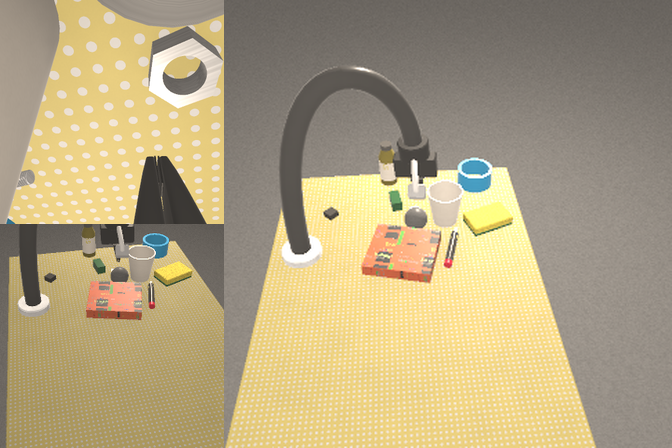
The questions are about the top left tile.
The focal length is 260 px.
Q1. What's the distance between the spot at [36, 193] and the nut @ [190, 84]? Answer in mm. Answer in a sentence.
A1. The 3D distance between the spot at [36, 193] and the nut @ [190, 84] comes to 119 mm.

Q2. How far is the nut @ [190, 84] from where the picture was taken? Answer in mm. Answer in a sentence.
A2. As far as I can tell, the nut @ [190, 84] is 107 mm from the camera.

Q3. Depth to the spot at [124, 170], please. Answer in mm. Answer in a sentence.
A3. Seen from the camera, the spot at [124, 170] lies at a depth of 150 mm.

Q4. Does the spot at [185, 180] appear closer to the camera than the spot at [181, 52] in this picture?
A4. no

